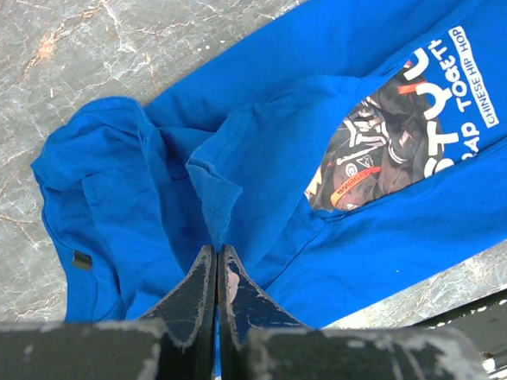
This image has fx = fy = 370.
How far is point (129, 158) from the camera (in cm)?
30.6
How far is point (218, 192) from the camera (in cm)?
16.1
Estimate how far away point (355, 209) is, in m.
0.33
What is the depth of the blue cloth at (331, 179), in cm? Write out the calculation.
Actual size ≈ 25.6 cm
Opposite edges: (261, 28), (386, 296)
Size in the image = sqrt((386 - 261)^2 + (296 - 28)^2) = 296 px
Distance from the camera = focal length * actual size / size in the image = 370 * 25.6 / 296 = 32.0 cm
